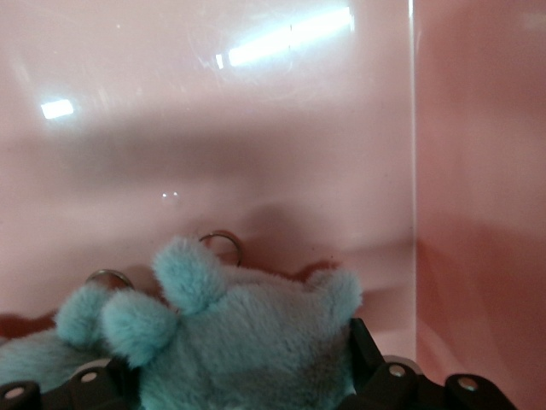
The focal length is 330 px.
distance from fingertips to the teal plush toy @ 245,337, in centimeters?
4.7
